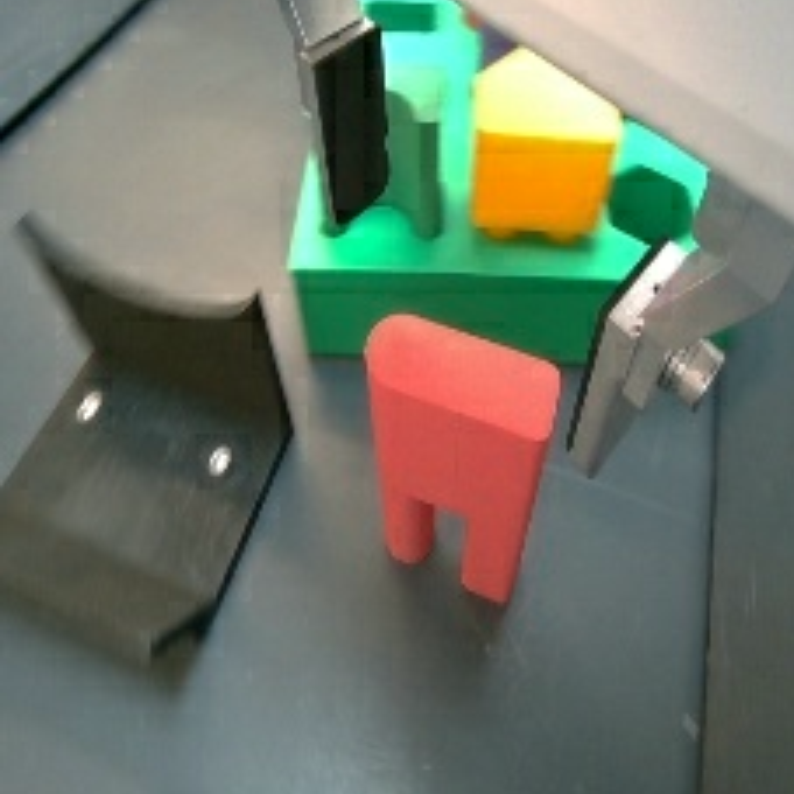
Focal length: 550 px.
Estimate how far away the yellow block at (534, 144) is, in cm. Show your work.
Physical size ≈ 6.3 cm
Opposite edges: (472, 142), (619, 147)
Apparent size = √((619 − 472)² + (147 − 142)²) = 147 px
Distance = focal length × physical size ÷ apparent size = 550 × 6.3 ÷ 147 = 23.6 cm
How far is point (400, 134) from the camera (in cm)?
25.6
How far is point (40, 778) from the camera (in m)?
0.210
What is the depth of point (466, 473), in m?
0.186
